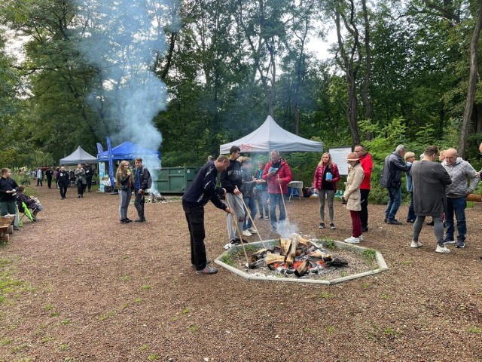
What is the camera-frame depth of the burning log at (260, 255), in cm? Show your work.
Opposite edges: (250, 259), (267, 250)
Actual span parallel to the image plane ≈ 32.6 cm
Span in the image = √((267 − 250)² + (259 − 250)²) = 19 px
Focal length ≈ 330 px
Distance from the camera = focal length × actual span / span in the image = 330 × 32.6 / 19 = 566.2 cm
